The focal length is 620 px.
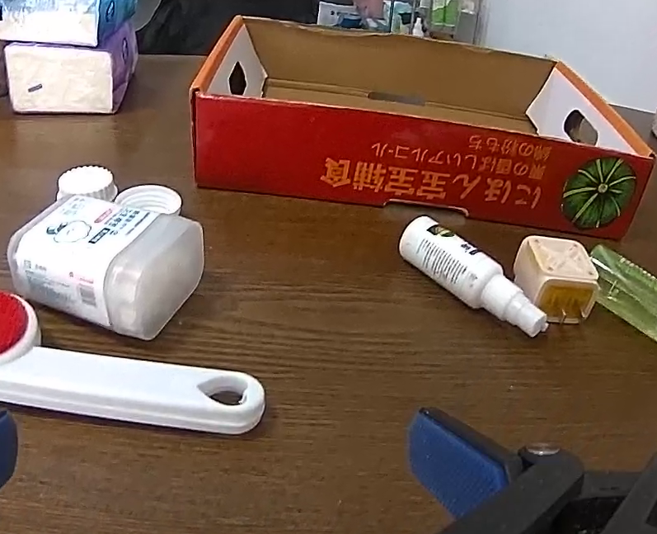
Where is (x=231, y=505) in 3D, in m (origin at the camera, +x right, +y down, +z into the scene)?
(-0.036, 0.094, 0.228)

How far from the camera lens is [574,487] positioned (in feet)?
0.293

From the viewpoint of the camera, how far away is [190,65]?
25.35 inches

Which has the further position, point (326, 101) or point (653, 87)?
point (653, 87)

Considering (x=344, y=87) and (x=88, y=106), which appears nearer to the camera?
(x=88, y=106)

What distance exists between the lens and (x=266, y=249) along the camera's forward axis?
1.219 ft

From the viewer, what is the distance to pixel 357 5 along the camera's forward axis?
2.789m

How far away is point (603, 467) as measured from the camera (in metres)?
0.265

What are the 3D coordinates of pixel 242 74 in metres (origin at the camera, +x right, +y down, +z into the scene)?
(-0.070, -0.165, 0.510)

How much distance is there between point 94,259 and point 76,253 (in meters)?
0.012

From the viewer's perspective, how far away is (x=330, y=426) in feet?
0.882

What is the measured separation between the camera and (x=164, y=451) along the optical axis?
0.244 meters

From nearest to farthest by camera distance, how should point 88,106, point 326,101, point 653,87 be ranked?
point 88,106, point 326,101, point 653,87

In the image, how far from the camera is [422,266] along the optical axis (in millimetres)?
362

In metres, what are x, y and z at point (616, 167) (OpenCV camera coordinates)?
(0.208, -0.069, 0.403)

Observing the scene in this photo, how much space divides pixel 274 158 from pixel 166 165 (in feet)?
0.306

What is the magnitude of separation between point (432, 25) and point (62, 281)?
194.1 centimetres

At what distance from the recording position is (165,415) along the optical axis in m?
0.244

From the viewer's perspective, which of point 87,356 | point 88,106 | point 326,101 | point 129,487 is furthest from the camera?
point 326,101

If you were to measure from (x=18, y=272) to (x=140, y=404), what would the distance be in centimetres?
10.6

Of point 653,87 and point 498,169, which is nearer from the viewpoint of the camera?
point 498,169

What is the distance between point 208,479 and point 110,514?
4.2 cm

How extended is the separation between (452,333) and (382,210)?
12.3 centimetres
